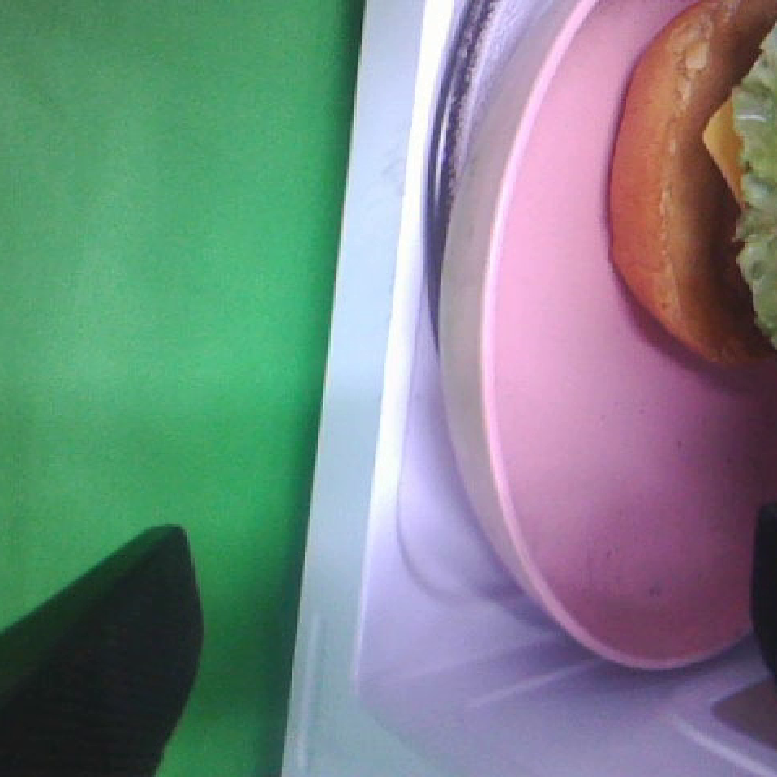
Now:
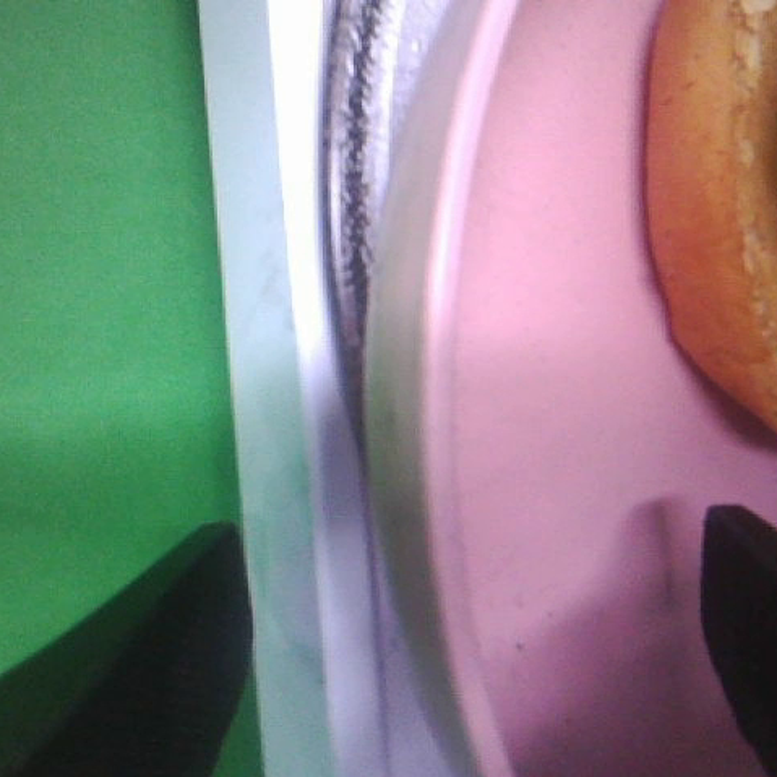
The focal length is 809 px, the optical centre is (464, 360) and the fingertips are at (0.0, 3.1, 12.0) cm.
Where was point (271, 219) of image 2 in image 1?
[400, 131]
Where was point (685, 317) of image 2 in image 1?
[621, 242]
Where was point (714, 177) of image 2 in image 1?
[652, 156]
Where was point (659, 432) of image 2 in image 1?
[598, 315]
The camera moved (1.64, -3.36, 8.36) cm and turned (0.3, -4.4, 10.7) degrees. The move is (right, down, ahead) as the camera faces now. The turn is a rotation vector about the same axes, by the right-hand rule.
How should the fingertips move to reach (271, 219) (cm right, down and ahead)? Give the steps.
Same point in image 1: (400, 131)
Lens distortion: small
Corrected for the turn = (400, 131) rotated by (-0.3, 4.4, -10.7) degrees = (421, 147)
Disparity in x = 421 − 271 = 150 px
Pixels from centre = 421 − 464 = -43 px
Depth = (focal length × move right − pixels from centre × move ahead) / disparity = (809 × 1.64 − (-43) × 8.36) / 150 = (1326.76 − (-359.48)) / 150 = 1686.24 / 150 = 11.2 cm
Right of the camera = (x − centre x) × depth / focal length = (271 − 464) × 11.2 / 809 = -2.7 cm
Down from the camera = (y − centre y) × depth / focal length = (219 − 360) × 11.2 / 809 = -2.0 cm
Offset = (right, down, depth) − fingertips = (-2.7, -2.0, 11.2) − (0.0, 3.1, 12.0) = (-2.7, -5.1, -0.8) cm
Between the fingers? no
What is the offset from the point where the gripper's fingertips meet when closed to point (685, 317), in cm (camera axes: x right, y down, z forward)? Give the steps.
Same point in image 1: (621, 242)
Lens distortion: small
Corrected for the turn = (621, 242) rotated by (-0.3, 4.4, -10.7) degrees = (661, 211)
Disparity in y = 211 − 317 = -106 px
Pixels from centre = 211 − 360 = -149 px
Depth = (focal length × move down − pixels from centre × move ahead) / disparity = (809 × (-3.36) − (-149) × 8.36) / (-106) = (-2718.24 − (-1245.64)) / (-106) = -1472.6 / (-106) = 13.9 cm
Right of the camera = (x − centre x) × depth / focal length = (685 − 464) × 13.9 / 809 = 3.8 cm
Down from the camera = (y − centre y) × depth / focal length = (317 − 360) × 13.9 / 809 = -0.7 cm
Offset = (right, down, depth) − fingertips = (3.8, -0.7, 13.9) − (0.0, 3.1, 12.0) = (3.8, -3.8, 1.9) cm
Between the fingers? no
